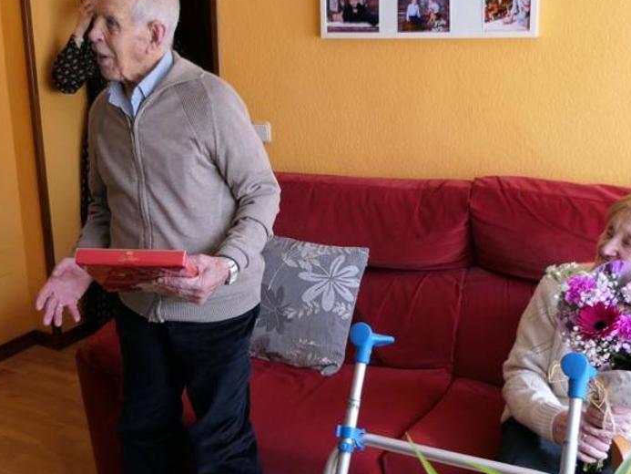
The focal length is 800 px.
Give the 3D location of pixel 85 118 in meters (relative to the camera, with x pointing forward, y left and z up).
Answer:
(3.74, 1.10, 0.57)

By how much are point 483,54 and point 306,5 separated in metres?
0.66

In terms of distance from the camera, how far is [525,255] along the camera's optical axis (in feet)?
7.67

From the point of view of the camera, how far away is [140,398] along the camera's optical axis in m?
2.07

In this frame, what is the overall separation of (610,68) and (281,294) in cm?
121

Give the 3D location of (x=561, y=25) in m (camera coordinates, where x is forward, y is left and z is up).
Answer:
(2.48, -0.75, 0.65)

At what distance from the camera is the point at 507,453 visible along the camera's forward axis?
188 centimetres

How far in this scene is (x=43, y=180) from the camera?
3.54m

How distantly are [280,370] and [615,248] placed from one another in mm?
1031

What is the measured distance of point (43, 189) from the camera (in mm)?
3557

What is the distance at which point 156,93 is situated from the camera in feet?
5.98

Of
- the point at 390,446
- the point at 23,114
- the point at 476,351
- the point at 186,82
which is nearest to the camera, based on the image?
the point at 390,446

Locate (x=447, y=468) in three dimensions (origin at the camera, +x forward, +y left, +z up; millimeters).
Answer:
(1976, -315, -554)

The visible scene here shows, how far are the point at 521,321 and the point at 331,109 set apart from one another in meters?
1.13

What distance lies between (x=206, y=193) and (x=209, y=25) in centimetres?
222

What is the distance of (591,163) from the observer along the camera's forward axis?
2.55m

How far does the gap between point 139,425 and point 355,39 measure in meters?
1.48

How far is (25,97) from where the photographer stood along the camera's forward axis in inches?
137

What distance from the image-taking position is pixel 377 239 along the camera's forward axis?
255 centimetres

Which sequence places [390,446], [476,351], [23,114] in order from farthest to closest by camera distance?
[23,114], [476,351], [390,446]

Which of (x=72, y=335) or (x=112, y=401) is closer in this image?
(x=112, y=401)

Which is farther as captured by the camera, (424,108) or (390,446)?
(424,108)

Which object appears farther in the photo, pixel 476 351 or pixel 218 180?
pixel 476 351
